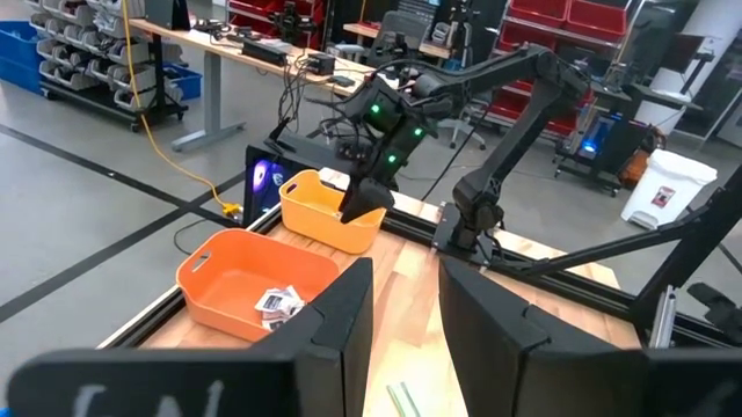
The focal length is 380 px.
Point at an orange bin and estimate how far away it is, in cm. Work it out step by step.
Location: (244, 264)
Edges: (236, 336), (270, 237)
Apparent span = √((270 - 236)² + (336 - 237)²) = 105 px
Actual span ≈ 15.5 cm
Distance = focal length · actual span / apparent span = 380 · 15.5 / 105 = 56.1 cm
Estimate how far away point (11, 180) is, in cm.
194.8
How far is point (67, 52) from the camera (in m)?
2.608
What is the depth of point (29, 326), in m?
1.322
